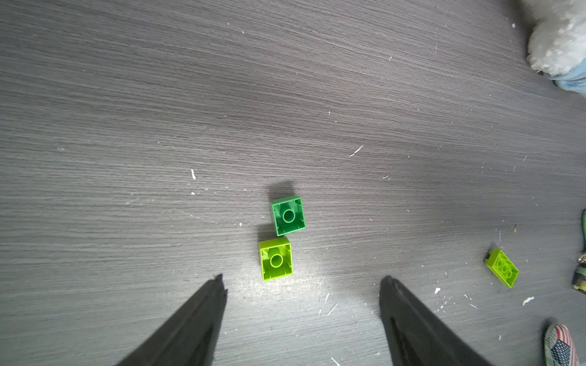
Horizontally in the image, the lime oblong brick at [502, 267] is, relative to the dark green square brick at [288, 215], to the right.
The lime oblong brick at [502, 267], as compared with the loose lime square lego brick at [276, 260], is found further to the right in the image.
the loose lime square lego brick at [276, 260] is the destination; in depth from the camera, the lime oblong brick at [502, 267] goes closer
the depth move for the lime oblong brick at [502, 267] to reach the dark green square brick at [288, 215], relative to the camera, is closer
